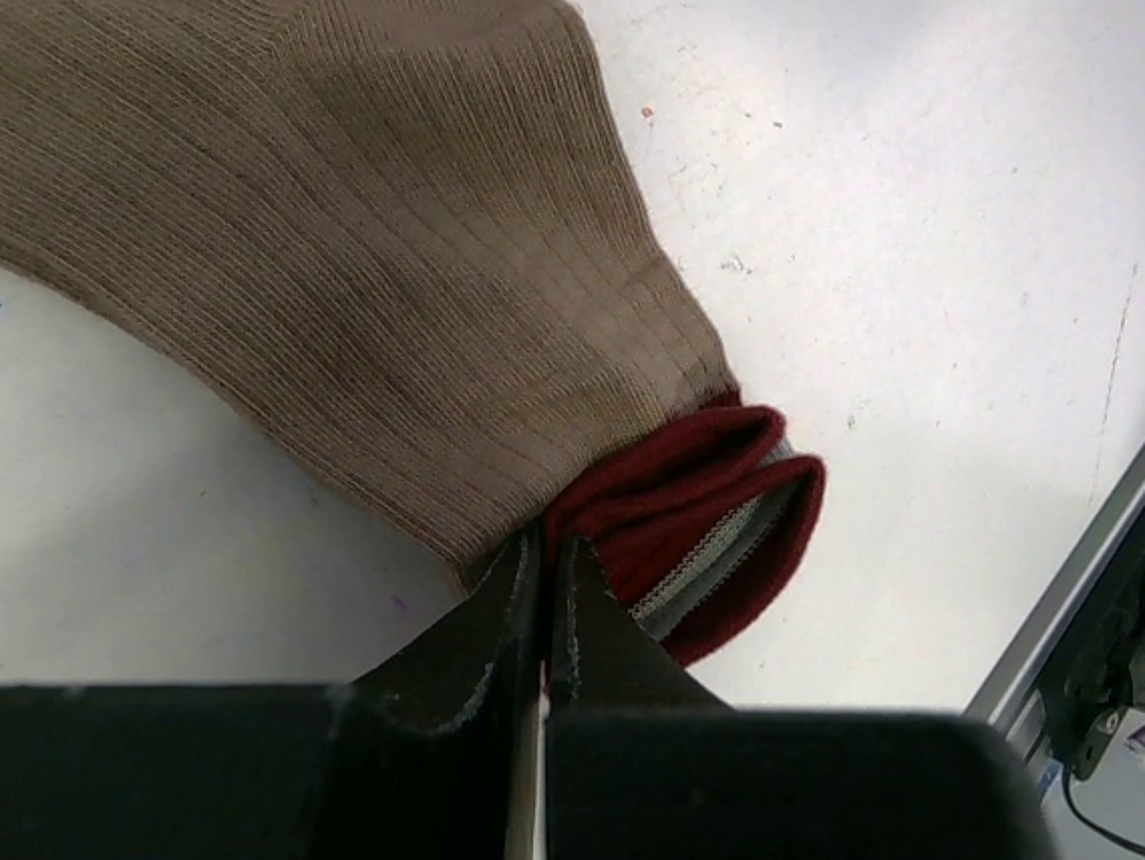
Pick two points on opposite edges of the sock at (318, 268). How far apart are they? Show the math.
Actual size ≈ 10.8 cm
Edge pixels: (11, 268), (673, 268)
Apparent size = 673 - 11 = 662 px
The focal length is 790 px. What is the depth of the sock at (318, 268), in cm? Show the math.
Depth = focal length · actual size / apparent size = 790 · 10.8 / 662 = 12.9 cm
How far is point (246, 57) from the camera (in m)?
0.11
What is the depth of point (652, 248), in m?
0.15
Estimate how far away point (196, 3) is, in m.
0.10
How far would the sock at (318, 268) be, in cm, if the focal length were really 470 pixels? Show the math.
Depth = focal length · actual size / apparent size = 470 · 10.8 / 662 = 7.7 cm
